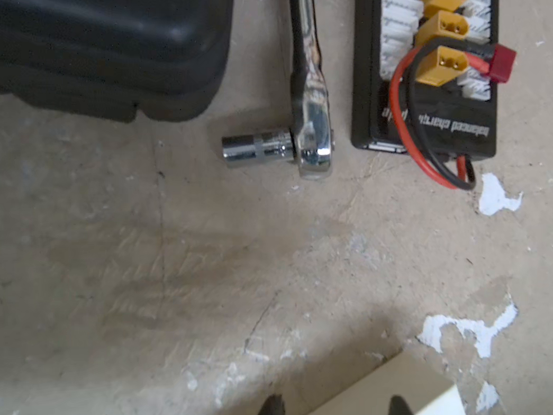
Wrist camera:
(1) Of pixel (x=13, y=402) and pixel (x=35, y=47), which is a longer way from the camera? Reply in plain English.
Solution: Looks like pixel (x=13, y=402).
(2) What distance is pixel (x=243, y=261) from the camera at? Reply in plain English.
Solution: It's 14.2 centimetres away.
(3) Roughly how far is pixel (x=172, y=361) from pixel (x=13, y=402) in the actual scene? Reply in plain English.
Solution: About 4.6 centimetres.
